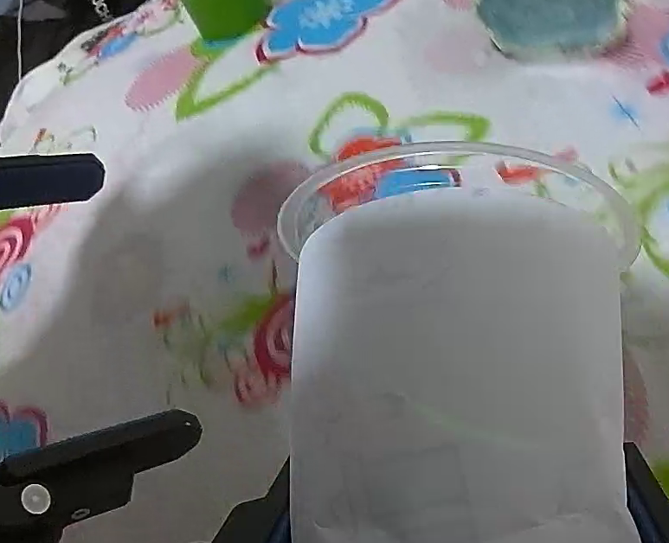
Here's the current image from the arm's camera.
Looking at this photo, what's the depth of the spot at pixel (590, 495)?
Approximately 66 mm
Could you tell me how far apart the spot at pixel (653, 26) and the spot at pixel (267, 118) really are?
Approximately 194 mm
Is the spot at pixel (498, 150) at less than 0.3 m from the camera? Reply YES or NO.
YES
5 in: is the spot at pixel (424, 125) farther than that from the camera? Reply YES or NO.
YES
